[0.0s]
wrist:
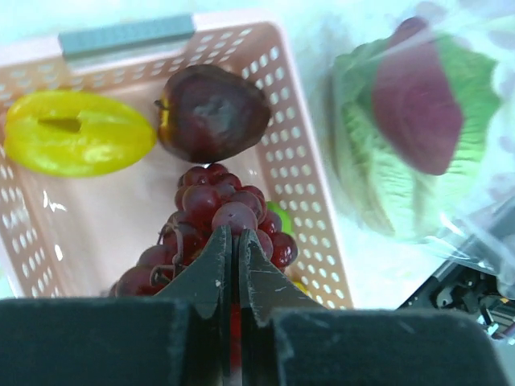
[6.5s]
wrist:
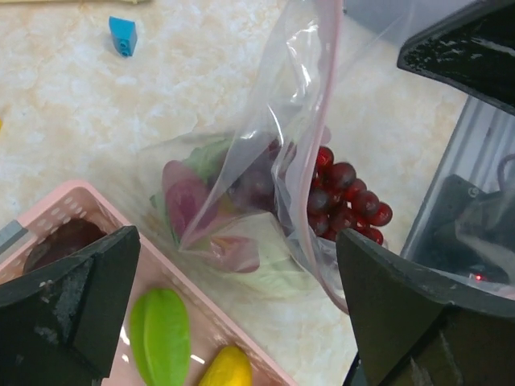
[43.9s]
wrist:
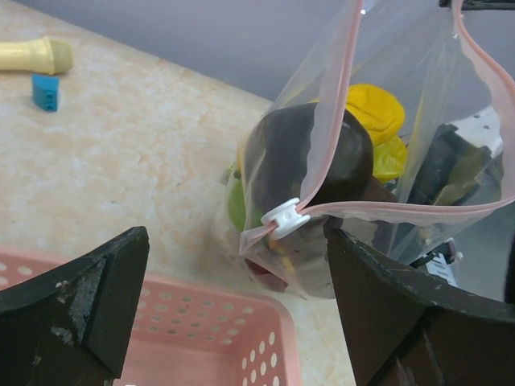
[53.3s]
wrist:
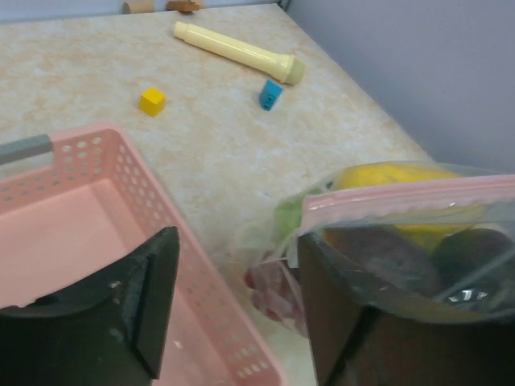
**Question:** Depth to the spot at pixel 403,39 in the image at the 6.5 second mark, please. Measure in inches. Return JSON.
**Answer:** {"estimate_in": 22.0}

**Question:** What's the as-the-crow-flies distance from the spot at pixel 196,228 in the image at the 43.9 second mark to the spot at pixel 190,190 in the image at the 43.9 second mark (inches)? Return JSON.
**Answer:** {"estimate_in": 2.4}

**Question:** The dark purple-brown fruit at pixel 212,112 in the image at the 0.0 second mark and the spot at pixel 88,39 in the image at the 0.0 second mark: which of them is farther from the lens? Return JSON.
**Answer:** {"estimate": "dark purple-brown fruit at pixel 212,112 in the image at the 0.0 second mark"}

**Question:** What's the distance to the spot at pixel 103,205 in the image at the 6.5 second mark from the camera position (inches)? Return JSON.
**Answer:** {"estimate_in": 12.1}

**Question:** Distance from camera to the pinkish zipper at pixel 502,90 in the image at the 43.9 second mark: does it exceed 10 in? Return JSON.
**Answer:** {"estimate": false}

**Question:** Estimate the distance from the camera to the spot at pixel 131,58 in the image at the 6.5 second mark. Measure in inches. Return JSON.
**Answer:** {"estimate_in": 17.5}

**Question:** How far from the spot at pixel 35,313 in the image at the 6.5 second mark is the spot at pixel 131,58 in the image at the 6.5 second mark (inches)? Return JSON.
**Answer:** {"estimate_in": 17.3}

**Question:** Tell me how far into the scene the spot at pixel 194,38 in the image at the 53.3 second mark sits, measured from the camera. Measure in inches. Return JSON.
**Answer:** {"estimate_in": 22.7}

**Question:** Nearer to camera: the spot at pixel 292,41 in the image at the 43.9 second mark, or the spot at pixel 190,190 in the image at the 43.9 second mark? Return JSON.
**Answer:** {"estimate": "spot at pixel 190,190 in the image at the 43.9 second mark"}

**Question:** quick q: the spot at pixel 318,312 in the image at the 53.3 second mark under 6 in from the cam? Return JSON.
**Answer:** {"estimate": true}

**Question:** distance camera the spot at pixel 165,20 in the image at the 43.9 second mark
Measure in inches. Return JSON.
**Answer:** {"estimate_in": 25.8}

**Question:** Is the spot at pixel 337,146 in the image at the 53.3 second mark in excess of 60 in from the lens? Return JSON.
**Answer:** {"estimate": false}

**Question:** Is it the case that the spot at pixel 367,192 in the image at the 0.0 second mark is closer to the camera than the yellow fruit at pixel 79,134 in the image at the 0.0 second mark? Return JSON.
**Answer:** {"estimate": false}

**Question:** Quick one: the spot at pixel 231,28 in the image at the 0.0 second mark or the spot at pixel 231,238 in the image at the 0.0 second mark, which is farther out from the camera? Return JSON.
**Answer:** {"estimate": "spot at pixel 231,28 in the image at the 0.0 second mark"}

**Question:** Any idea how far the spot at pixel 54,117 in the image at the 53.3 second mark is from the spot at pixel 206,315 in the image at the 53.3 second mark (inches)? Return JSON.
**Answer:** {"estimate_in": 11.9}

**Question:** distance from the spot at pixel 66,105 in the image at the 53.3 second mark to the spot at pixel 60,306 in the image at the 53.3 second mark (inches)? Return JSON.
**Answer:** {"estimate_in": 17.2}

